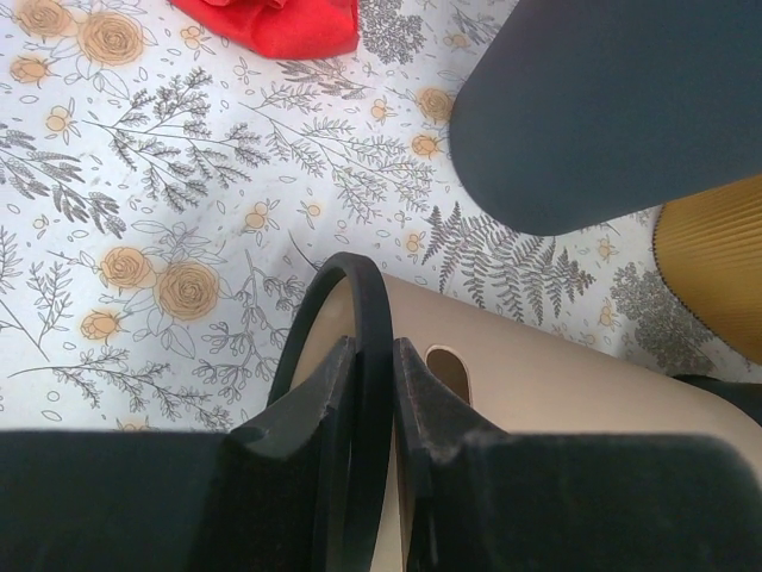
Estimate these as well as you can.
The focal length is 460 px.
how far forward along the approach axis is the yellow ribbed plastic bin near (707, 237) relative to the finger tips
Reply in plain English.
187 millimetres ahead.
Is the yellow ribbed plastic bin on the gripper's right or left side? Reply in plain English.
The yellow ribbed plastic bin? right.
